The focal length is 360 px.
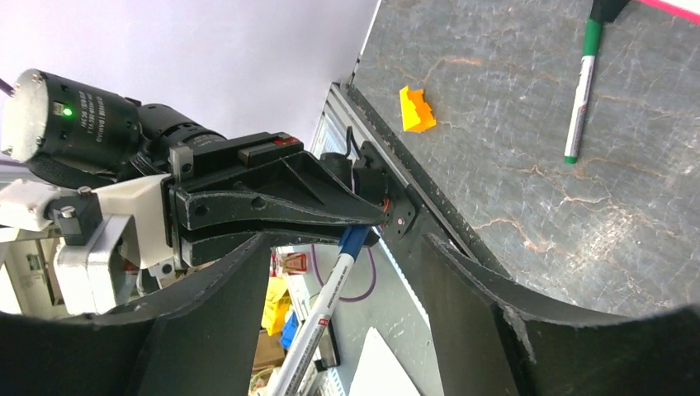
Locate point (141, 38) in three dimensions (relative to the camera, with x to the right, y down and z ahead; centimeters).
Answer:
(-35.8, -27.9, 61.2)

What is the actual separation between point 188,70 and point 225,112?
11.2cm

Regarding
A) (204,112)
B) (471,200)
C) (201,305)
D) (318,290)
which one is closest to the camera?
(201,305)

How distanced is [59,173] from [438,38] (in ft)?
1.565

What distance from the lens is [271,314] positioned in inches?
124.34

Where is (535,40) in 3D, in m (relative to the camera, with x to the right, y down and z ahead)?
(0.201, -0.171, 0.381)

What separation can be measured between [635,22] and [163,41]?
2.207ft

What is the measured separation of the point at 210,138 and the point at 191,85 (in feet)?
1.706

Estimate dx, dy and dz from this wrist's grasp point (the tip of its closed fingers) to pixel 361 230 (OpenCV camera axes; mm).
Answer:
(9, 3, 81)

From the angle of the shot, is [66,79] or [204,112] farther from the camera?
[204,112]

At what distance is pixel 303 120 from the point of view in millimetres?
843

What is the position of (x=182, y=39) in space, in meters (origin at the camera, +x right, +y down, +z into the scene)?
(-0.298, -0.289, 0.637)

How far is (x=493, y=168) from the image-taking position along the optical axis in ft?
1.412

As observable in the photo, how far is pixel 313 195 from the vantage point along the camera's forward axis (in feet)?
0.781

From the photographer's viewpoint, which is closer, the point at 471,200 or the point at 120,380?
the point at 120,380

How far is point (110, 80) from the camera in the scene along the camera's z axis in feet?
2.085

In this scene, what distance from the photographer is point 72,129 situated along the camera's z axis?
208 mm

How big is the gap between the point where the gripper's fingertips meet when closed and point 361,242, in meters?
0.076

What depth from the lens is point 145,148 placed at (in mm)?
256

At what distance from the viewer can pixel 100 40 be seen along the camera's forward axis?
1.940 ft

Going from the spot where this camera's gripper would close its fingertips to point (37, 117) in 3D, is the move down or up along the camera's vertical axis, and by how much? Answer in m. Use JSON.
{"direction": "up", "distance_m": 0.063}

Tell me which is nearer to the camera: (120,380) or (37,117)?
(120,380)

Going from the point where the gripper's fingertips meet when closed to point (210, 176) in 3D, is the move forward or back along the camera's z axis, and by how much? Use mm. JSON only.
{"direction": "forward", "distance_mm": 65}

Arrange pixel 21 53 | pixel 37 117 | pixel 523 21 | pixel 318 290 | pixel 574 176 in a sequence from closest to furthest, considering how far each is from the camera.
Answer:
pixel 37 117 → pixel 574 176 → pixel 523 21 → pixel 21 53 → pixel 318 290

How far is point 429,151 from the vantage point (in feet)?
1.733

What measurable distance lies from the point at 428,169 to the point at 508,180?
140mm

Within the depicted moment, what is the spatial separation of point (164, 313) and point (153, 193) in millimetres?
156
